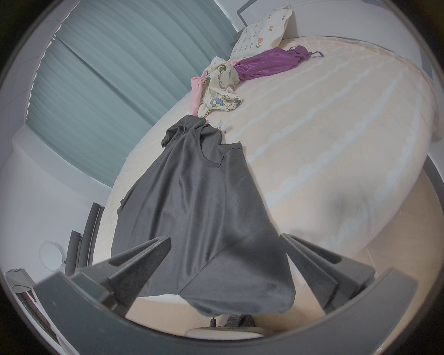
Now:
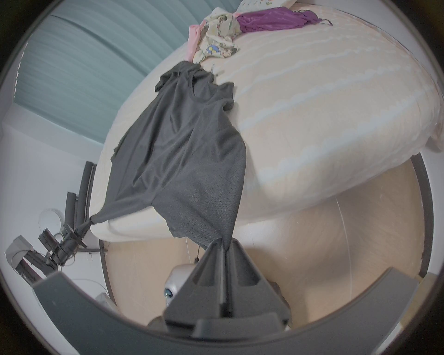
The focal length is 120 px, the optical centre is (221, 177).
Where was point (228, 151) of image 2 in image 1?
[256, 238]
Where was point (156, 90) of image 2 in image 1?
[163, 145]
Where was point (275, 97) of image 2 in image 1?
[298, 160]
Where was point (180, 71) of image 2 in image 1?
[186, 126]
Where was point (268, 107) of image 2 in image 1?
[293, 174]
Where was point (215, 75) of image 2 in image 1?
[223, 133]
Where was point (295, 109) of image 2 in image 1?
[324, 174]
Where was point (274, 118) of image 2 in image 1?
[303, 189]
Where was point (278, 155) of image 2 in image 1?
[314, 237]
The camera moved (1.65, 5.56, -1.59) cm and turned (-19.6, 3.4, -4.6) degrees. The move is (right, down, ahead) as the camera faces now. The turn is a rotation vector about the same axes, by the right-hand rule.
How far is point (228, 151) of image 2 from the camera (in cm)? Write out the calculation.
In image 1: (256, 238)
Lens distortion: too large to triangulate
Depth by eye ≈ 14.5 cm
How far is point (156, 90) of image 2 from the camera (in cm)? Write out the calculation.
In image 1: (163, 145)
Lens distortion: too large to triangulate
Depth by eye ≈ 34.8 cm
